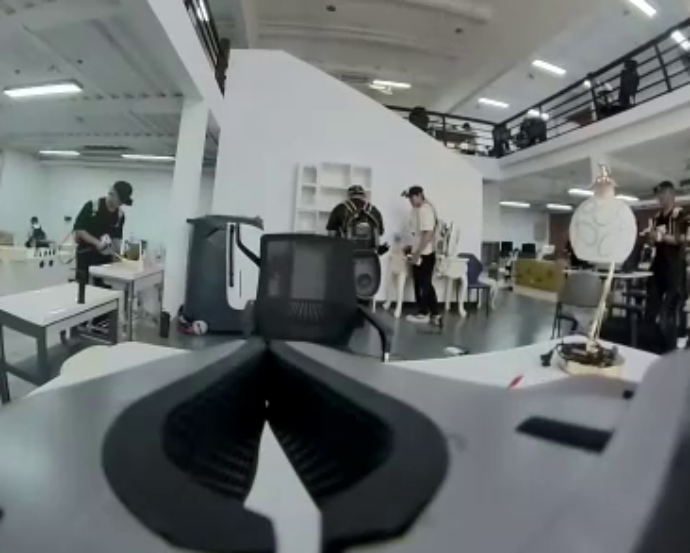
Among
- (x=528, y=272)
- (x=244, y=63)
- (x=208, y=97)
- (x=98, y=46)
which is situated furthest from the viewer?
(x=528, y=272)

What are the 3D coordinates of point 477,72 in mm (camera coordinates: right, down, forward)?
(4158, -5417, 6813)

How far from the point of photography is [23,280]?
2.478 meters

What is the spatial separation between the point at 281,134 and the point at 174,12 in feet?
7.551

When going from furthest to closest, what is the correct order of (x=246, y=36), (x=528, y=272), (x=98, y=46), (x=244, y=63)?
(x=528, y=272) → (x=246, y=36) → (x=244, y=63) → (x=98, y=46)

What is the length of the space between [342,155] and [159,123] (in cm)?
327.5

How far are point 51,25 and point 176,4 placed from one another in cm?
106.9

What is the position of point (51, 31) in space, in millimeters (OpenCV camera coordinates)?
(-2530, -2076, 1022)

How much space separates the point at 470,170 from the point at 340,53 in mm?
5894

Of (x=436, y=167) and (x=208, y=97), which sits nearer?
(x=208, y=97)

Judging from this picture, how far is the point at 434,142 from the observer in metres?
4.240

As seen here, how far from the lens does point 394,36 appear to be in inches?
245.19

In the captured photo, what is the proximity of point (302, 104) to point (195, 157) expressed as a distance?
1.895 meters

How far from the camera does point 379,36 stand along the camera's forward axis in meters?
6.198

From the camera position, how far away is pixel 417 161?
13.693 feet

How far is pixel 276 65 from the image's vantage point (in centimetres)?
344.3

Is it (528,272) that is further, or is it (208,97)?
(528,272)

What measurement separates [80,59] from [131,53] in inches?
26.24

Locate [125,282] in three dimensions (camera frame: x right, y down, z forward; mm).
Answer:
(-1935, 154, 2120)

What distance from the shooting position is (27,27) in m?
0.742

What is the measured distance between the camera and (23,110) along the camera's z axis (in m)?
2.242

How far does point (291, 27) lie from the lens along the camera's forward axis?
5637 millimetres

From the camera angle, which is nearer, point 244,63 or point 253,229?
point 253,229
